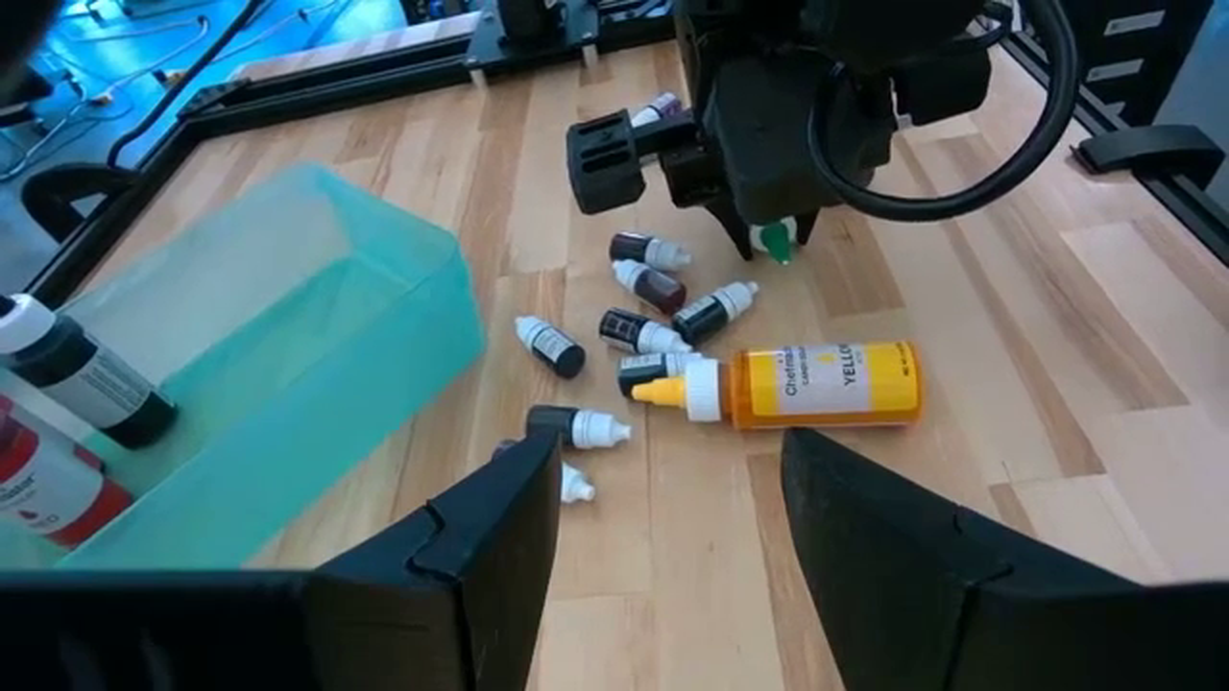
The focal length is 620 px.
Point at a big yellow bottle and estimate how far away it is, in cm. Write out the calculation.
Location: (842, 382)
Opposite edges: (632, 392), (920, 382)
Apparent span = √((920 - 632)² + (392 - 382)²) = 288 px
True span ≈ 11.9 cm
Depth = focal length × true span / apparent span = 620 × 11.9 / 288 = 25.6 cm
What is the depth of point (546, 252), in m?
0.40
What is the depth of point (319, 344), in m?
0.38
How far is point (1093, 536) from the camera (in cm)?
22.1
